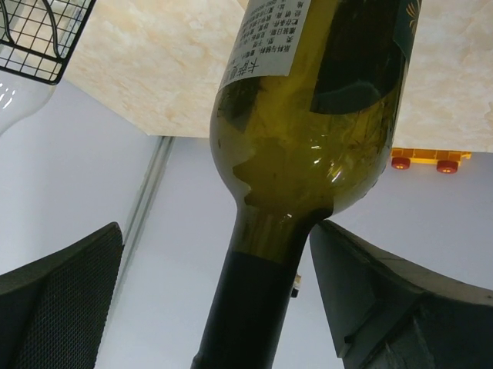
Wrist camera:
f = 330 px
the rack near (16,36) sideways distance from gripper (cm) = 17 left
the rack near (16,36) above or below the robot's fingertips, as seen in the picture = above
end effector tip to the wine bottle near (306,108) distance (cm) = 7
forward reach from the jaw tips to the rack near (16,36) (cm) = 18
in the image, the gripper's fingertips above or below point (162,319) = above
